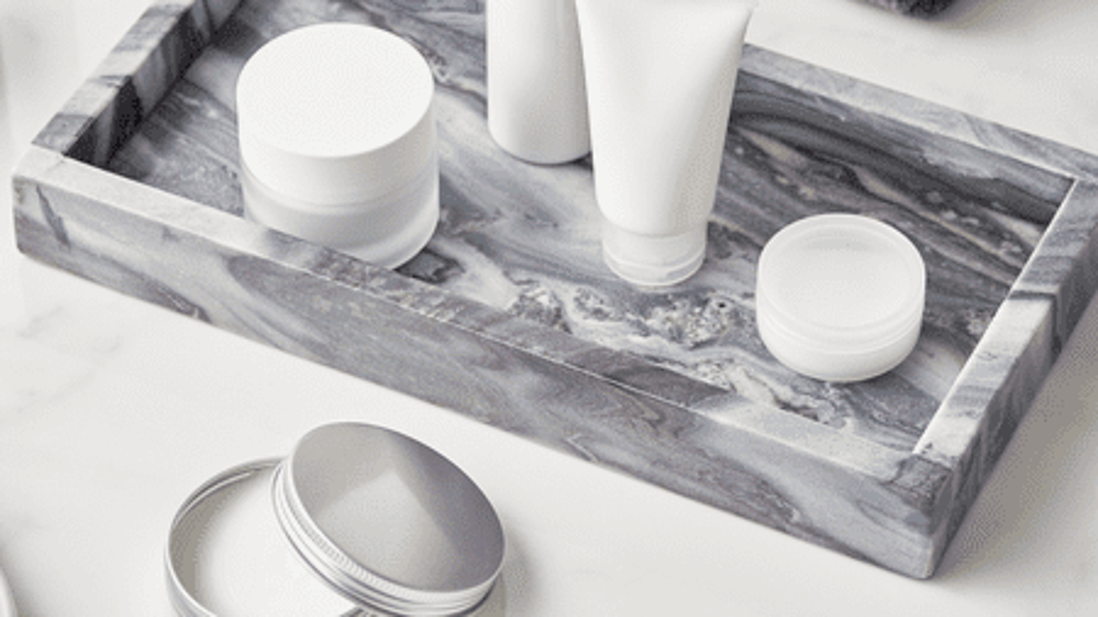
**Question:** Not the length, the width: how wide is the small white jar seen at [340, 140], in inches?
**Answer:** approximately 2.4 in

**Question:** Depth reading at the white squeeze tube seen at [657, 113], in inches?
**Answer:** approximately 34.1 in

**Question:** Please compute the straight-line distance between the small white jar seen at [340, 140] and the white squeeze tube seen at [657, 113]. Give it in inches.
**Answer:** approximately 3.7 in

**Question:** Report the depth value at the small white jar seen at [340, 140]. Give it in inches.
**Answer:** approximately 34.8 in

